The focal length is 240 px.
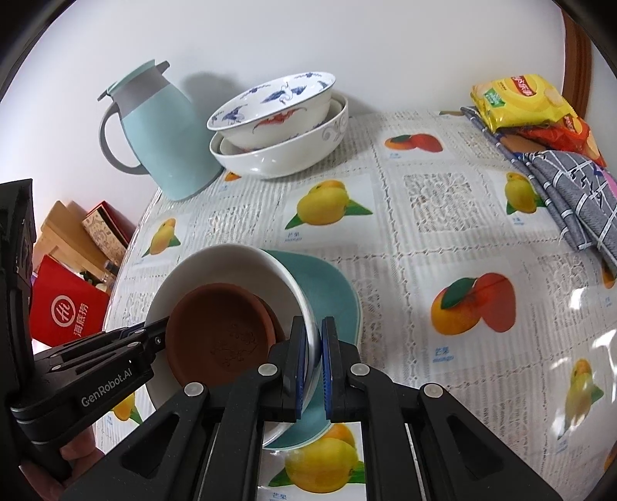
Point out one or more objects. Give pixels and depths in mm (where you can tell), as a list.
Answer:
- red bag (66, 312)
- saucer (220, 335): 141 mm
- white plate (231, 262): 143 mm

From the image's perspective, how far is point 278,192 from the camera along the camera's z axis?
283mm

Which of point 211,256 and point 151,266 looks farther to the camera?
point 151,266

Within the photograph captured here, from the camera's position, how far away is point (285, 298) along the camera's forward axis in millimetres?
138

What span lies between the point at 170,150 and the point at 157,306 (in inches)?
10.24

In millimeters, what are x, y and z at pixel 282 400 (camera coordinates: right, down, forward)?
(-10, 46, 69)

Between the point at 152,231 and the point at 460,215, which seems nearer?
the point at 460,215

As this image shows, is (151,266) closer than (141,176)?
Yes

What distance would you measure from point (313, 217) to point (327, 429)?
0.191m

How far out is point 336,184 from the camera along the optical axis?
0.255m

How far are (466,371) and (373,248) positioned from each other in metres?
0.134

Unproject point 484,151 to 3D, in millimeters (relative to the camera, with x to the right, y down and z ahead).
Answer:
(246, -159, 247)

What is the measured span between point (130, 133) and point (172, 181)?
11.2 centimetres

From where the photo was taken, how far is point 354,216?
23.2 centimetres

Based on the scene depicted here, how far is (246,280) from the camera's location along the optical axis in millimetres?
148

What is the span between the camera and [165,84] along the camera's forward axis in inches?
8.61

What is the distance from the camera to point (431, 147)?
268 millimetres

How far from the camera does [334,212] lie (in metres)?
0.239
